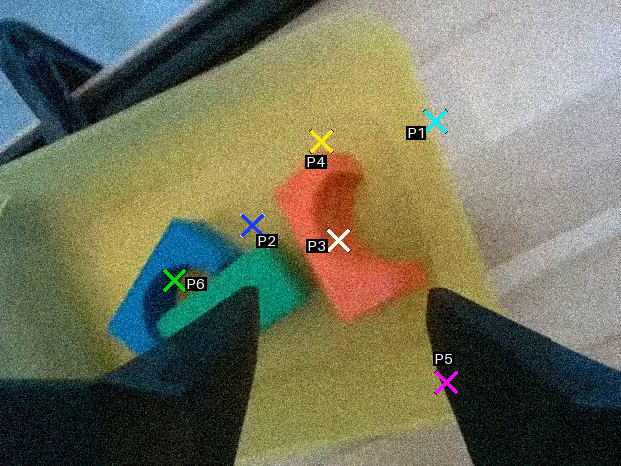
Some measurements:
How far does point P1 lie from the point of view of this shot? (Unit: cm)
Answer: 19.0 cm
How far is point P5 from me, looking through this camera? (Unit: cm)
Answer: 9.5 cm
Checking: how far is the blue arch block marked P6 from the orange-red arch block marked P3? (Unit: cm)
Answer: 8.2 cm
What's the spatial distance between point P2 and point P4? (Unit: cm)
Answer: 5.2 cm
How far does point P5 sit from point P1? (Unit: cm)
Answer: 13.0 cm
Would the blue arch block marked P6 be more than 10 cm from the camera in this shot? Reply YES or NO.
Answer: YES
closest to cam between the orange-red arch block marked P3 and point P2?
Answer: the orange-red arch block marked P3
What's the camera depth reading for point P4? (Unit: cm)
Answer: 19.9 cm
